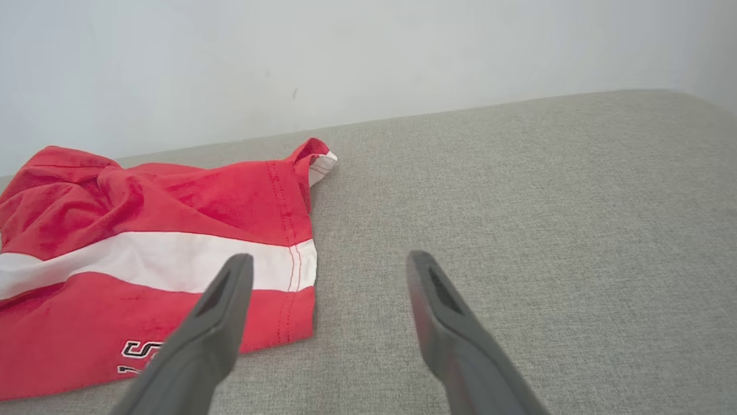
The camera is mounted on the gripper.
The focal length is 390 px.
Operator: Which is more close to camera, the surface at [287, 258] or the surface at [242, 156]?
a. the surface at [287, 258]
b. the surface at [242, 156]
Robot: a
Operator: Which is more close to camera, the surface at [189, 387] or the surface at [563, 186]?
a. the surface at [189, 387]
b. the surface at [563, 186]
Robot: a
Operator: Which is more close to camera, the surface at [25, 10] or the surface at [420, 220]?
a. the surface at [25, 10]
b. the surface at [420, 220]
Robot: b
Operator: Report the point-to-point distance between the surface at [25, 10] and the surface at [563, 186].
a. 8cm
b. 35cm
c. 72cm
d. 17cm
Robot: c
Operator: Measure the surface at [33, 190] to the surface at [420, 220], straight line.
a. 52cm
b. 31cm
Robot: b
